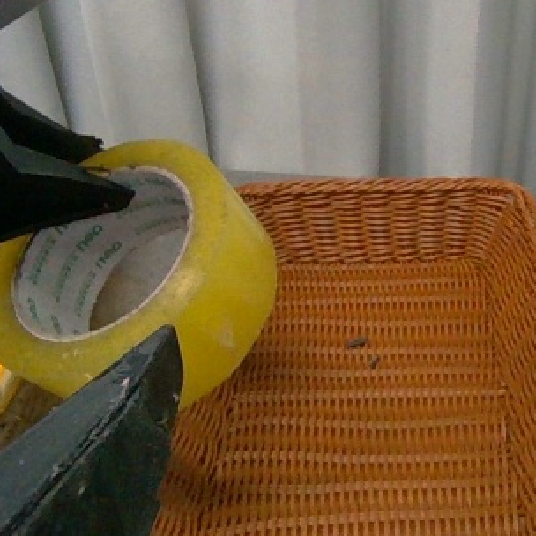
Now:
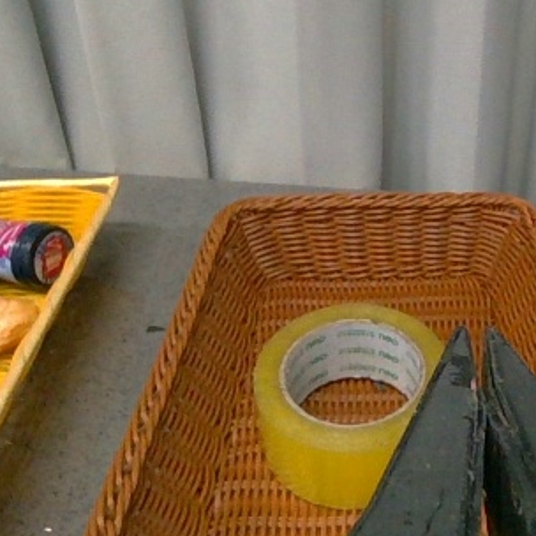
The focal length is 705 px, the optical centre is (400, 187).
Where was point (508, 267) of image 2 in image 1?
[502, 249]
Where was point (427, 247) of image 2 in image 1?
[423, 231]
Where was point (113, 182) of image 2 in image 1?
hidden
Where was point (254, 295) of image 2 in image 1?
hidden
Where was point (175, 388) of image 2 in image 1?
hidden
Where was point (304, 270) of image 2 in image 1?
[303, 254]
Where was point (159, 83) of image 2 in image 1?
[161, 74]
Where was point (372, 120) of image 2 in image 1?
[370, 109]
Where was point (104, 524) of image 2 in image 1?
hidden
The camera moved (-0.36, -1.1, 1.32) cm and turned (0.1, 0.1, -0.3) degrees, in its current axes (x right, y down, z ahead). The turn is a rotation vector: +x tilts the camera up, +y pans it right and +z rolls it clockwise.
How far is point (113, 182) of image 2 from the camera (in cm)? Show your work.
In image 1: hidden, so can't triangulate
Estimated depth ≈ 56.2 cm
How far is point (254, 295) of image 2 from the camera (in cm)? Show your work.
In image 1: hidden, so can't triangulate
Estimated depth ≈ 51.5 cm
